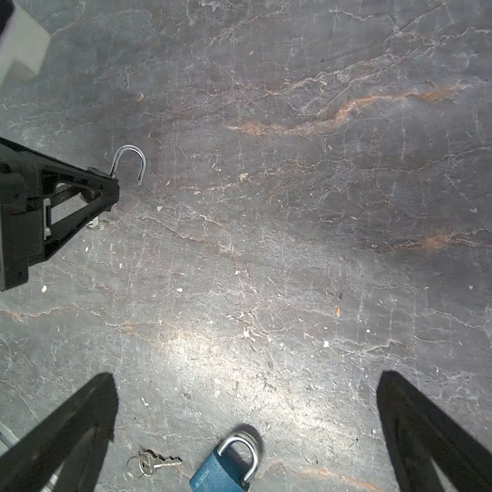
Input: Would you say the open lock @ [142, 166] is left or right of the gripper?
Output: Left.
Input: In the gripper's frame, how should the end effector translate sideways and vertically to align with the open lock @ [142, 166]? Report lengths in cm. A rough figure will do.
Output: 10 cm left; 2 cm up.
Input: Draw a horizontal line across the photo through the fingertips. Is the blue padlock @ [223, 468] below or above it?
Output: Below.
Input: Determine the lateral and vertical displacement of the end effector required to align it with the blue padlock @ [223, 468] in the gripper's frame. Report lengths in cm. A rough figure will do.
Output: 2 cm left; 16 cm down.
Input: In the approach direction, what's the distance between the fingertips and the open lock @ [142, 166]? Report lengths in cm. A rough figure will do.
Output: 22 cm.
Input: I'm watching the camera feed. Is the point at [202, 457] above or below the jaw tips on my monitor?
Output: Below.
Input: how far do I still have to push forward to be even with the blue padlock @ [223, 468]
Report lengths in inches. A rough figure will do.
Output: 2 in.
